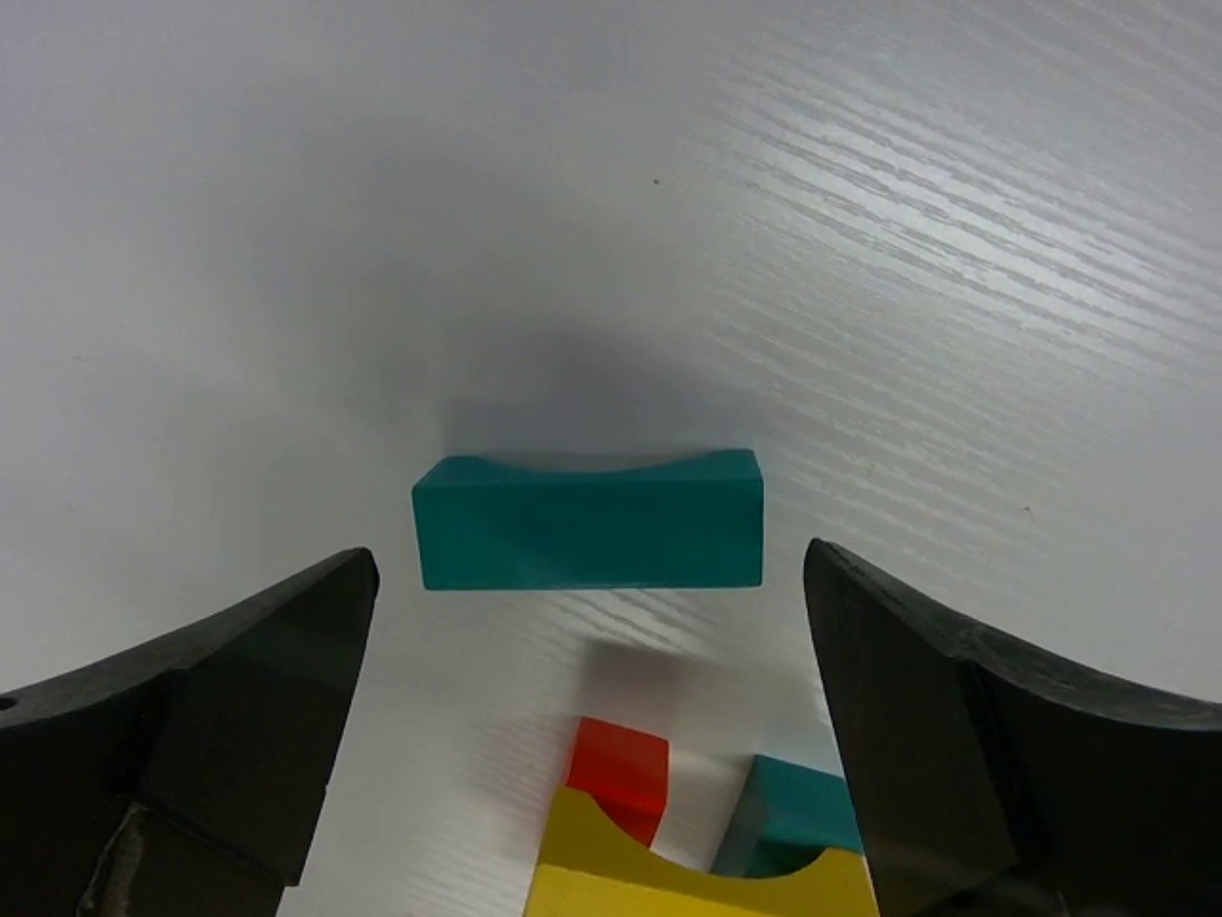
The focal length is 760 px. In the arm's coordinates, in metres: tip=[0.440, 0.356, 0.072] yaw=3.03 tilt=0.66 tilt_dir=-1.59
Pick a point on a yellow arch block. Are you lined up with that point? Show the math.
Yellow arch block: pixel (592, 870)
Spot straight below the gripper: (594, 541)
Gap right in the image ≈ 0.000 m
Gap up in the image ≈ -0.066 m
Image right, in the arm's axes = (cos(yaw), sin(yaw)) = (cos(3.03), sin(3.03)) = (-0.994, 0.111)
Image up, in the arm's axes = (-sin(yaw), cos(yaw)) = (-0.111, -0.994)
Move = gap right · image right + gap up · image up = 0.000 · (-0.994, 0.111) + (-0.066) · (-0.111, -0.994) = (0.007, 0.066) m
New position = tip + move = (0.440, 0.356) + (0.007, 0.066) = (0.447, 0.422) m
Length of the move = √(0.007² + 0.066²) = 0.066 m
Lined up (within 0.02 m)? 0.066 ≥ 0.02, so no
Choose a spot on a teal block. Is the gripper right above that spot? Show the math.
Teal block: pixel (680, 524)
Spot straight below the gripper: (594, 541)
Gap right in the image ≈ 0.019 m
Gap up in the image ≈ 0.004 m
Image right, in the arm's axes = (cos(yaw), sin(yaw)) = (cos(3.03), sin(3.03)) = (-0.994, 0.111)
Image up, in the arm's axes = (-sin(yaw), cos(yaw)) = (-0.111, -0.994)
Move = gap right · image right + gap up · image up = 0.019 · (-0.994, 0.111) + 0.004 · (-0.111, -0.994) = (-0.019, -0.002) m
New position = tip + move = (0.440, 0.356) + (-0.019, -0.002) = (0.421, 0.354) m
Length of the move = √((-0.019)² + (-0.002)²) = 0.019 m
Lined up (within 0.02 m)? 0.019 < 0.02, so yes
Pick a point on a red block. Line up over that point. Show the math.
Red block: pixel (617, 765)
Spot straight below the gripper: (594, 541)
Gap right in the image ≈ 0.003 m
Gap up in the image ≈ -0.063 m
Image right, in the arm's axes = (cos(yaw), sin(yaw)) = (cos(3.03), sin(3.03)) = (-0.994, 0.111)
Image up, in the arm's axes = (-sin(yaw), cos(yaw)) = (-0.111, -0.994)
Move = gap right · image right + gap up · image up = 0.003 · (-0.994, 0.111) + (-0.063) · (-0.111, -0.994) = (0.004, 0.063) m
New position = tip + move = (0.440, 0.356) + (0.004, 0.063) = (0.444, 0.419) m
Length of the move = √(0.004² + 0.063²) = 0.063 m
Lined up to begin with (within 0.02 m)? 0.063 ≥ 0.02, so no
